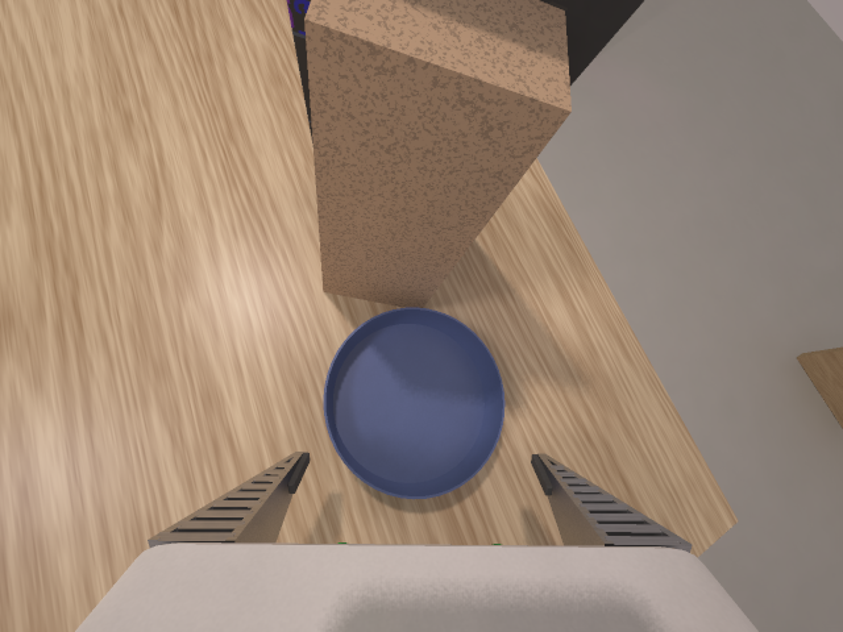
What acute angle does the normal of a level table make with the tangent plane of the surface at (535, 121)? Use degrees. 0°
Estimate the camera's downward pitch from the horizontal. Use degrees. 67°
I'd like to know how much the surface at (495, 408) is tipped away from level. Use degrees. 82°
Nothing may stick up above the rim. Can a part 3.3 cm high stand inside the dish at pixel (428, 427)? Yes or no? no
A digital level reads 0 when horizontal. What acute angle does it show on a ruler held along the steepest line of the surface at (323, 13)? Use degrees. 0°
